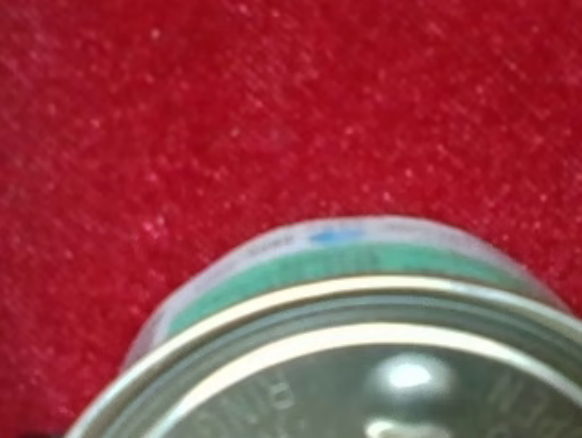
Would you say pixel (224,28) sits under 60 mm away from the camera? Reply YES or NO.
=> NO
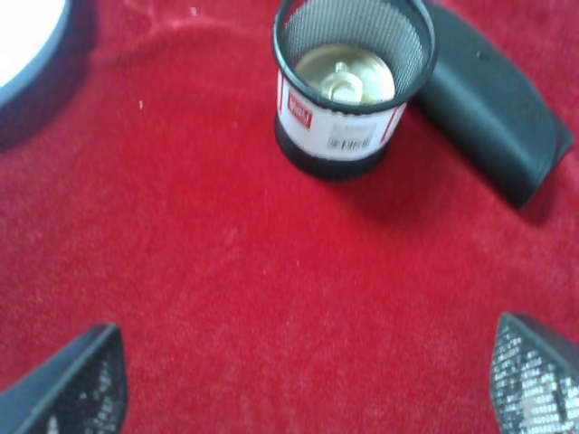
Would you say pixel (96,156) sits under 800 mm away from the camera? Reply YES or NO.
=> YES
